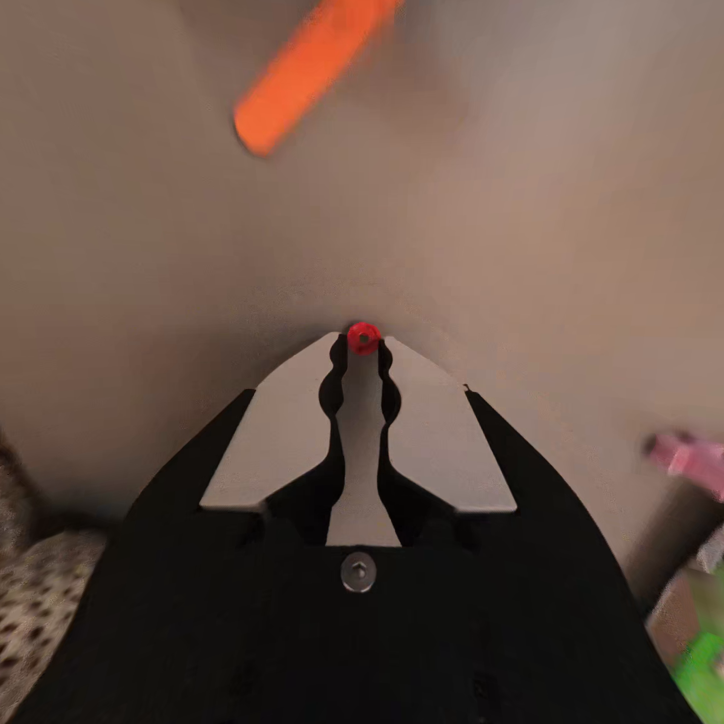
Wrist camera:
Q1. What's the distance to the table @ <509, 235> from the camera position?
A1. about 13.5 centimeters

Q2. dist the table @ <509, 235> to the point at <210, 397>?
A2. about 17.2 centimeters

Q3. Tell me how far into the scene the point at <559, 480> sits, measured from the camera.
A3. about 6.9 centimeters

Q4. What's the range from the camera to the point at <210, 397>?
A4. about 17.0 centimeters

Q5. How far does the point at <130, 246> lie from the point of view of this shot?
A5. about 13.8 centimeters

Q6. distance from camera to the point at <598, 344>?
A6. about 15.5 centimeters

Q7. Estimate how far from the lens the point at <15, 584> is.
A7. about 16.3 centimeters

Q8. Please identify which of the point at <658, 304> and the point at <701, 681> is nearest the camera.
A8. the point at <658, 304>

